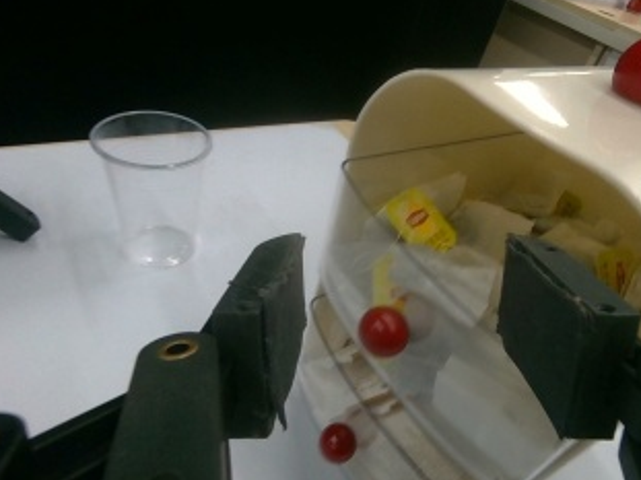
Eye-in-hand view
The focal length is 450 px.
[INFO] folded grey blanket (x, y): not in view
